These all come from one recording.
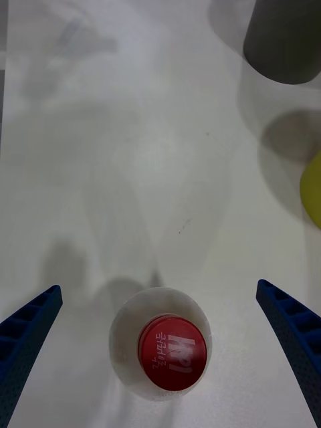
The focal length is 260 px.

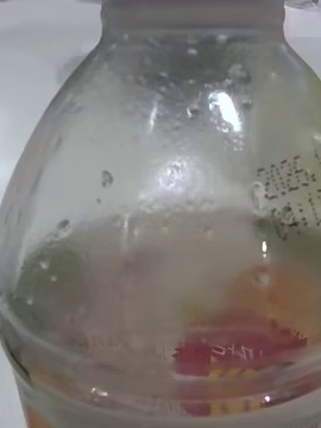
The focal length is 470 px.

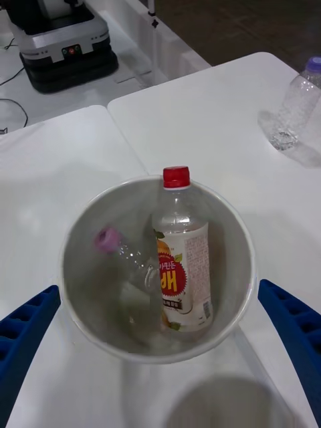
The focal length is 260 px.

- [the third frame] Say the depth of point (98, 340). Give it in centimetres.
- 23.5 cm
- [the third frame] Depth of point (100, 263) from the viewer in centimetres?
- 35.7 cm
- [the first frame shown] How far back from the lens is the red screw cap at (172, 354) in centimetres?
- 11.3 cm
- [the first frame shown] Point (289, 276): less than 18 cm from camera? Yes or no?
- No
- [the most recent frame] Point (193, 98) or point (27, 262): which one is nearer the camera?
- Point (27, 262)
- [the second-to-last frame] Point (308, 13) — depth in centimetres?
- 90.4 cm
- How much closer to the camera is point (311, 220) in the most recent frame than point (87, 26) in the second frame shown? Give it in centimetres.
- 29.0 cm
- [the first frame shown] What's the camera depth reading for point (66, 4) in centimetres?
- 49.1 cm
